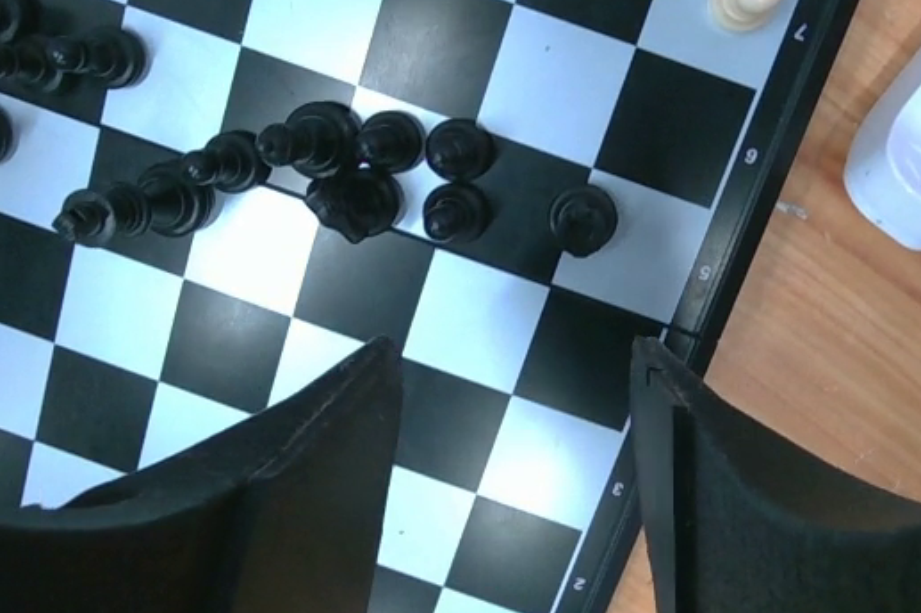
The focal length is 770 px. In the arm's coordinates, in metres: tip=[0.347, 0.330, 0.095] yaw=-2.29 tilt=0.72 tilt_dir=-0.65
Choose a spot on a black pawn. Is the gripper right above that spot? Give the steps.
Black pawn: pixel (581, 218)
Going straight down, the gripper lands at: (536, 298)
Error right in the picture ≈ 0.012 m
Error up in the picture ≈ 0.021 m
Picture right, in the arm's axes = (cos(yaw), sin(yaw)) = (cos(-2.29), sin(-2.29)) = (-0.659, -0.752)
Picture up, in the arm's axes = (-sin(yaw), cos(yaw)) = (0.752, -0.659)
Move = error right · picture right + error up · picture up = 0.012 · (-0.659, -0.752) + 0.021 · (0.752, -0.659) = (0.008, -0.023) m
New position = tip + move = (0.347, 0.330) + (0.008, -0.023) = (0.355, 0.307) m
Distance to move = √(0.008² + (-0.023)²) = 0.024 m
Lined up (within 0.02 m)? 0.024 ≥ 0.02, so no
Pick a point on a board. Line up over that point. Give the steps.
Board: pixel (20, 360)
Going straight down, the gripper lands at: (536, 298)
Error right in the picture ≈ -0.147 m
Error up in the picture ≈ -0.021 m
Picture right, in the arm's axes = (cos(yaw), sin(yaw)) = (cos(-2.29), sin(-2.29)) = (-0.659, -0.752)
Picture up, in the arm's axes = (-sin(yaw), cos(yaw)) = (0.752, -0.659)
Move = error right · picture right + error up · picture up = -0.147 · (-0.659, -0.752) + (-0.021) · (0.752, -0.659) = (0.081, 0.124) m
New position = tip + move = (0.347, 0.330) + (0.081, 0.124) = (0.428, 0.454) m
Distance to move = √(0.081² + 0.124²) = 0.148 m
Lined up to begin with (within 0.02 m)? 0.148 ≥ 0.02, so no
